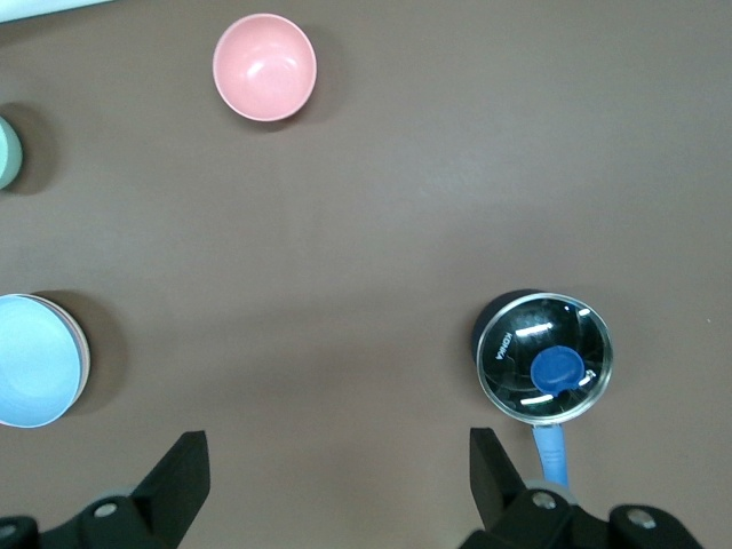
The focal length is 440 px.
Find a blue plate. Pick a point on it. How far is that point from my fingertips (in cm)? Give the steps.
Where the fingertips would meet: pixel (339, 437), depth ~ 16.4 cm
Blue plate: pixel (34, 360), depth ~ 66.0 cm
Forward = object depth - fingertip depth = 66.0 - 16.4 = 49.6 cm
Right of the fingertips ~ -49.3 cm
Down from the fingertips ~ 6.8 cm
Distance = sqrt(forward**2 + right**2 + down**2) = sqrt(49.6**2 + (-49.3)**2 + 6.8**2) = 70.3 cm
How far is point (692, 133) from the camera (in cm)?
59.4
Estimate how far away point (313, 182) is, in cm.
63.3
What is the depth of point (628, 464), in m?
0.647
